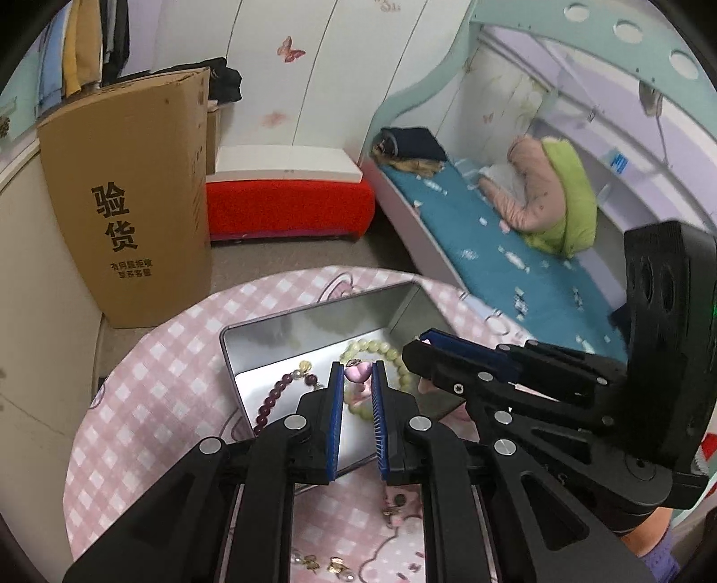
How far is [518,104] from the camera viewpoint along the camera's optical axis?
126.7 cm

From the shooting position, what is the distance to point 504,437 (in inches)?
3.08

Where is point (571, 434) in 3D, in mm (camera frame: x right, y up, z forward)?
(78, -49, 71)

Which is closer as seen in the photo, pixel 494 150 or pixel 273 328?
pixel 273 328

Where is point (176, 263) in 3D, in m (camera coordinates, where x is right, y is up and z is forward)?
(-0.553, 0.112, 0.699)

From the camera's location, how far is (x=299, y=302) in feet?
0.807

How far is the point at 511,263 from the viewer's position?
3.277 ft

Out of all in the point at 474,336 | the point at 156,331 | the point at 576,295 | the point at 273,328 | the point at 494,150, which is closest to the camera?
the point at 273,328

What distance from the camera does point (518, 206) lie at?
46.82 inches

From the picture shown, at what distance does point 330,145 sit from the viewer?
4.236 feet

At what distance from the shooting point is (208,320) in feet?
0.682

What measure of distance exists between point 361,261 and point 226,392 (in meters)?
1.231

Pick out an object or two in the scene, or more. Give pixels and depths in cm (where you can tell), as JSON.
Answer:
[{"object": "bed", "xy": [493, 251], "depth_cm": 100.5}, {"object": "dark red bead bracelet", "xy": [274, 397]}, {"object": "pink heart charm", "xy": [357, 372], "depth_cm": 13.5}, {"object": "open metal tin", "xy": [314, 319], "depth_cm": 17.7}, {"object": "pale green bead bracelet", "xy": [375, 348]}]

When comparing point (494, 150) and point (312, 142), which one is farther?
point (494, 150)

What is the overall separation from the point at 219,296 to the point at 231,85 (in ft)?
3.341

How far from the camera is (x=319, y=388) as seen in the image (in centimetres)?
19.9

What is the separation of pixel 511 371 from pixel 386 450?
86mm

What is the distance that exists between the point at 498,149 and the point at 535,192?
0.708 metres
